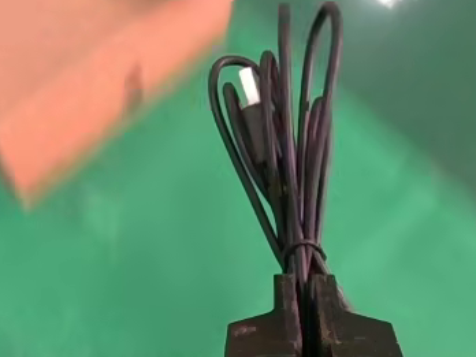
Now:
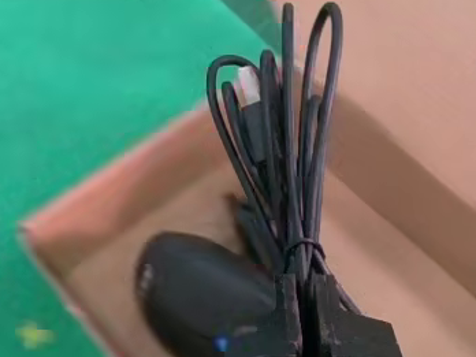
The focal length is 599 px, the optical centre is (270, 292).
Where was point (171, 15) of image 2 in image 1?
out of view
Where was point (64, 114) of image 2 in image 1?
out of view
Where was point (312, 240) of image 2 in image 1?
on the gripper
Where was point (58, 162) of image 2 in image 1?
out of view
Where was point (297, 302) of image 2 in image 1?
on the gripper
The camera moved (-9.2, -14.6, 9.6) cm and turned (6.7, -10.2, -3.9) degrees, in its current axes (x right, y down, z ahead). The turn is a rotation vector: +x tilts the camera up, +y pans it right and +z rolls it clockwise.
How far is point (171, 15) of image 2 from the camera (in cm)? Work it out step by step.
In image 1: out of view, so can't triangulate
Estimated depth ≈ 45.6 cm
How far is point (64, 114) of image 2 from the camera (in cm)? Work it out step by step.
In image 1: out of view, so can't triangulate
Estimated depth ≈ 40.0 cm
